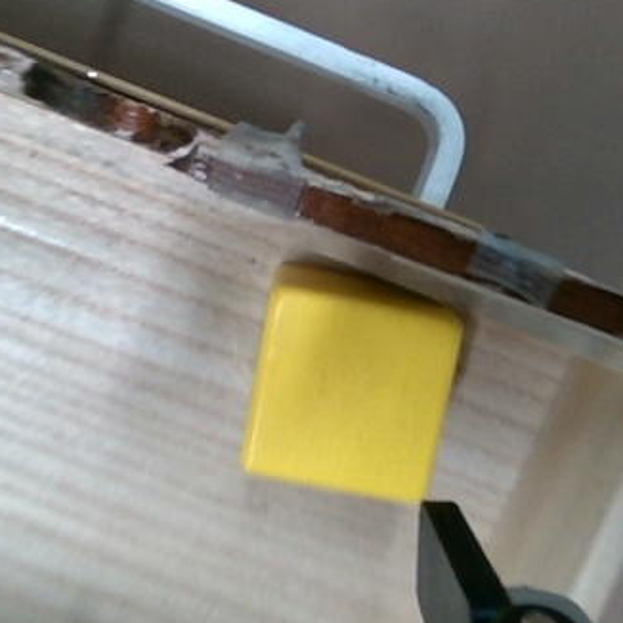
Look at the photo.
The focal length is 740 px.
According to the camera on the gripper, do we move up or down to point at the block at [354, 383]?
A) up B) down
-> A
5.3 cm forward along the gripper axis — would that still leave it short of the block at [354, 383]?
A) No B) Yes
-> A
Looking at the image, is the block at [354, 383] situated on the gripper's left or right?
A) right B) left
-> A
